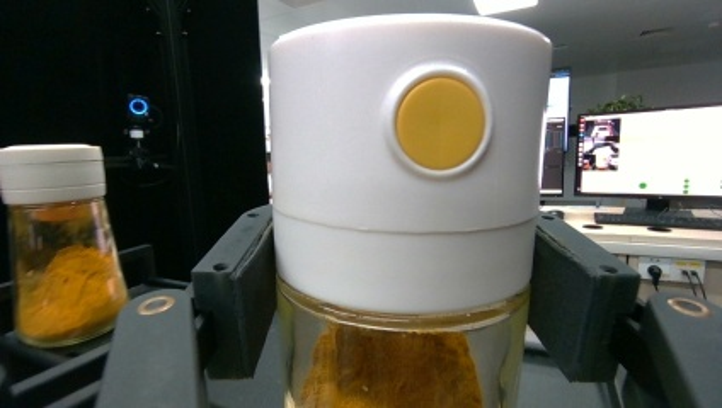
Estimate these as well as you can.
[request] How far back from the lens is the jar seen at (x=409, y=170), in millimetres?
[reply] 64
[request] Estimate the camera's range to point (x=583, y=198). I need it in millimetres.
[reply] 1627
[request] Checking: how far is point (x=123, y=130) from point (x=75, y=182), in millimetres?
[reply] 1172
